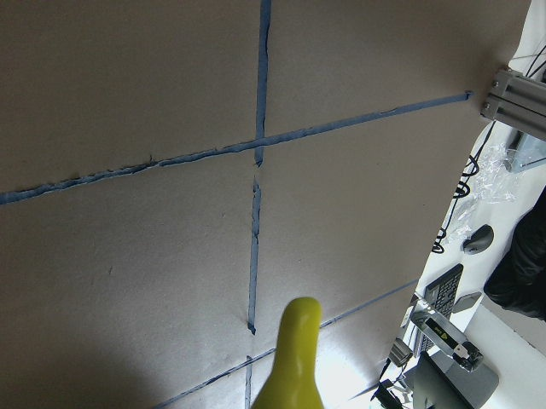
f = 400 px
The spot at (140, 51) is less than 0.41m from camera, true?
Yes
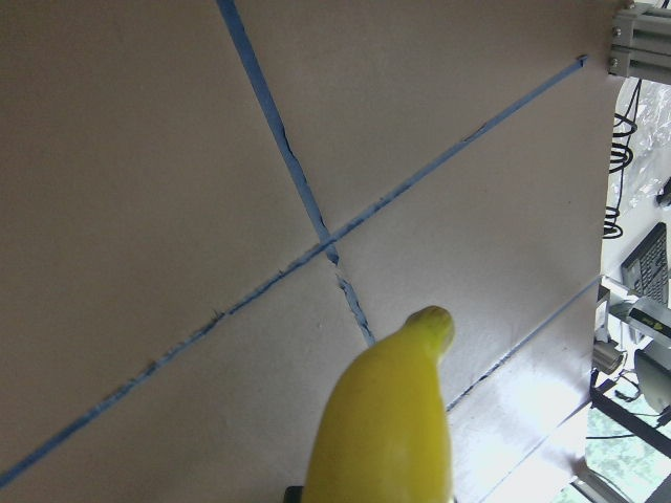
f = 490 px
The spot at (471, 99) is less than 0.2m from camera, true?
No
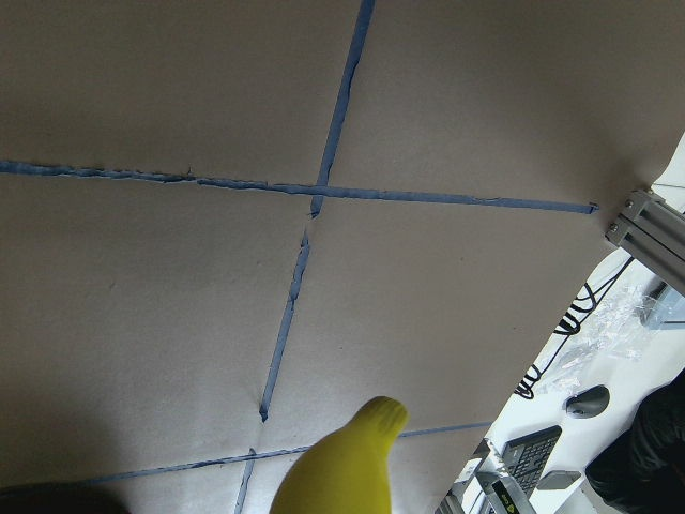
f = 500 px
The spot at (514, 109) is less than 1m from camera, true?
Yes
